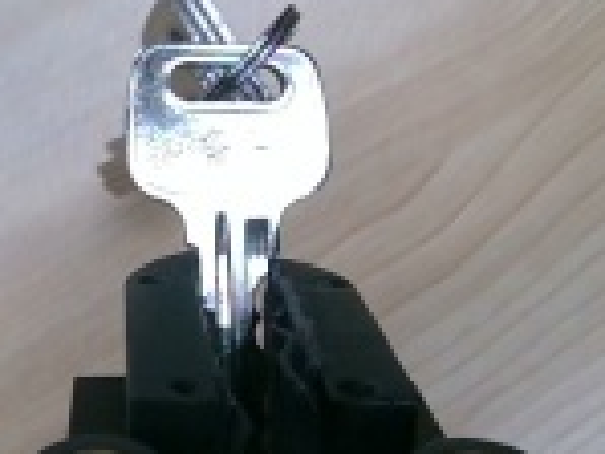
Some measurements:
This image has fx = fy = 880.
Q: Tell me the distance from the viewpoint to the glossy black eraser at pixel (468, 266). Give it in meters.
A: I can't answer that: there isn't a glossy black eraser in the photo.
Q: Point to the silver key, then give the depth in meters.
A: (225, 147), 0.127m
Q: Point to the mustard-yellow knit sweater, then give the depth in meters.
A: I can't find the mustard-yellow knit sweater in this picture.
